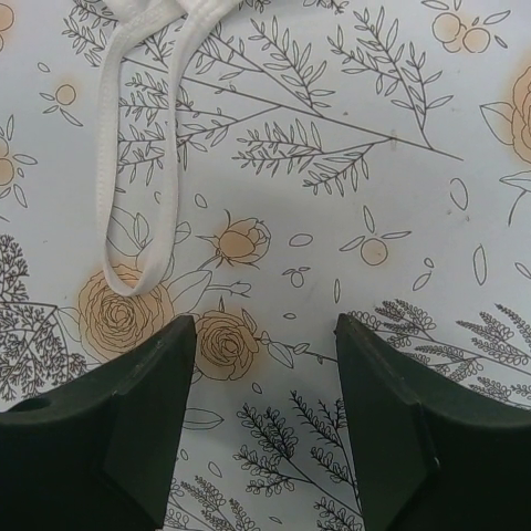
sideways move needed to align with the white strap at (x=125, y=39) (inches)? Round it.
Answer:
2 inches to the left
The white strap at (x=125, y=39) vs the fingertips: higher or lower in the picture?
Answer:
higher
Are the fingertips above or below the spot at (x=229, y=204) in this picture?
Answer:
below
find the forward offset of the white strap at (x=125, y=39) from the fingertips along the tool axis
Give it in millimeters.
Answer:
approx. 83 millimeters
